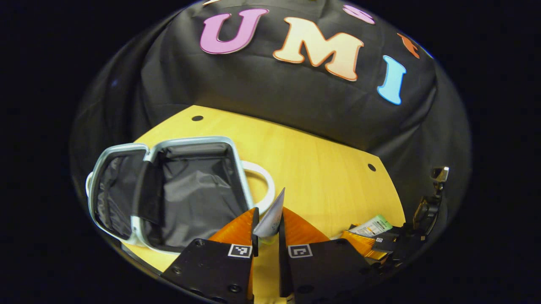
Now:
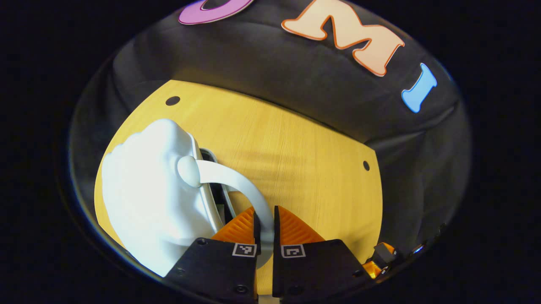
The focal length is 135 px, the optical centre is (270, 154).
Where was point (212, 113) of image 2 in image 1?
[227, 128]
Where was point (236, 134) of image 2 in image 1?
[246, 142]
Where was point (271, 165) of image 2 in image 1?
[276, 164]
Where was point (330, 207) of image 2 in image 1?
[342, 204]
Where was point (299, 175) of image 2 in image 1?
[304, 173]
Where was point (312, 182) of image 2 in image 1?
[317, 179]
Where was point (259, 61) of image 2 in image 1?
[262, 87]
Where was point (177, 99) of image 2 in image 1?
[199, 118]
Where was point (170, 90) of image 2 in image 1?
[193, 112]
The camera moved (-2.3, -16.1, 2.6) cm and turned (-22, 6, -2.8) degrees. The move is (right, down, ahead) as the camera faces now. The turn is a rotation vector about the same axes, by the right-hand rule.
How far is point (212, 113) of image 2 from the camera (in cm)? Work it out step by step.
In image 1: (227, 128)
Lens distortion: too large to triangulate
Estimated depth ≈ 38.8 cm
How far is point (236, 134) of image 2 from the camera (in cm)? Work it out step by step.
In image 1: (246, 142)
Lens distortion: small
With the camera's turn undone = (246, 142) rotated by (22, -6, 2.8) degrees = (229, 82)
Parallax in y = 82 − 134 = -52 px
Pixels from centre = 82 − 154 = -72 px
Depth = (focal length × move down − pixels from centre × move ahead) ÷ parallax = (135 × (-16.1) − (-72) × 2.6) ÷ (-52) = (-2173.5 − (-187.2)) ÷ (-52) = -1986.3 ÷ (-52) = 38.2 cm
